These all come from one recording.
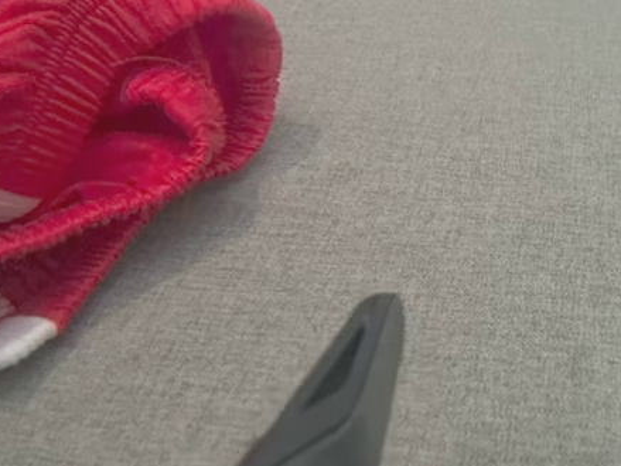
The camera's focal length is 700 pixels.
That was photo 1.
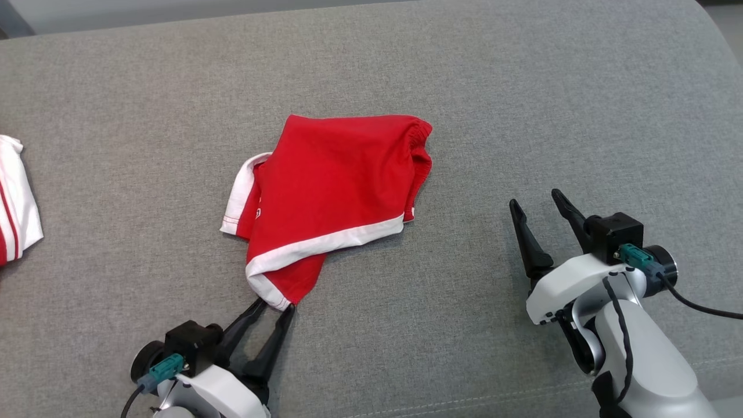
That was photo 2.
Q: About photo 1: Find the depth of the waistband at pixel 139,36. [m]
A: ~0.177 m.
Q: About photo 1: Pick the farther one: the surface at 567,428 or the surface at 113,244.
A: The surface at 113,244.
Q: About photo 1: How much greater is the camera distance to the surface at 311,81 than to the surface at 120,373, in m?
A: ~0.071 m.
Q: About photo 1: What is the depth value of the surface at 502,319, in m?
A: ~0.158 m.
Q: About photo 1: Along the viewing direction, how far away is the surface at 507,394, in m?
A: ~0.145 m.
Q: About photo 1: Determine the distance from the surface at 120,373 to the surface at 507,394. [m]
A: ~0.086 m.
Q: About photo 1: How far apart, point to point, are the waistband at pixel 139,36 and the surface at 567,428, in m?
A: ~0.130 m.
